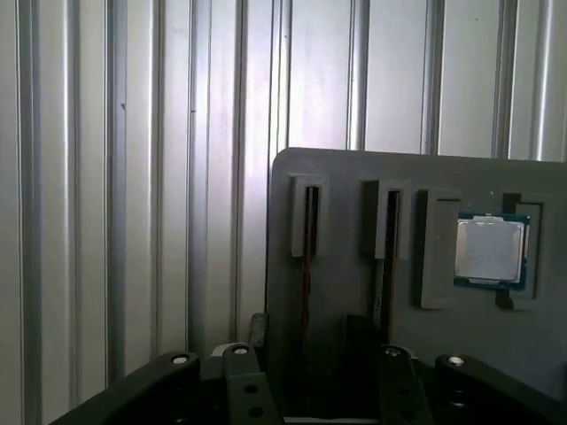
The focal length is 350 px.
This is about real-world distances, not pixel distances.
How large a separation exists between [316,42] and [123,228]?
133mm

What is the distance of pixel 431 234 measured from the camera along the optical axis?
0.549 ft

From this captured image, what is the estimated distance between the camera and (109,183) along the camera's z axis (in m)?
0.170

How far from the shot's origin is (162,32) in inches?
6.59

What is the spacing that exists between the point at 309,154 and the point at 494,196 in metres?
0.095

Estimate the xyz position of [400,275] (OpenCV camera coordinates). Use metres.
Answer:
(0.057, 0.029, 0.173)

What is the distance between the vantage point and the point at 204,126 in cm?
17.1

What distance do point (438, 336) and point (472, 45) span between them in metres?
0.151

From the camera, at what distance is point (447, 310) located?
0.177 metres

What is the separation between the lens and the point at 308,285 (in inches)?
6.32

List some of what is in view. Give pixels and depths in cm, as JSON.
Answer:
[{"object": "ribbed metal table", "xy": [107, 177], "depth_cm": 17.0}, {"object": "ram", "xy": [307, 240], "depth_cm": 15.5}, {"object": "processor chip", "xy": [489, 251], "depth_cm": 16.9}, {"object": "grey holder plate", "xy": [354, 177], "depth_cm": 16.9}]

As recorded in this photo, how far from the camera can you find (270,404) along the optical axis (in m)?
0.081

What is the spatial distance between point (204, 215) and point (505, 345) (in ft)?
0.555

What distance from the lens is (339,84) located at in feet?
0.573

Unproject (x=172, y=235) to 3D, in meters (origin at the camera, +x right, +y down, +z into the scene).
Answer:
(-0.055, 0.009, 0.173)
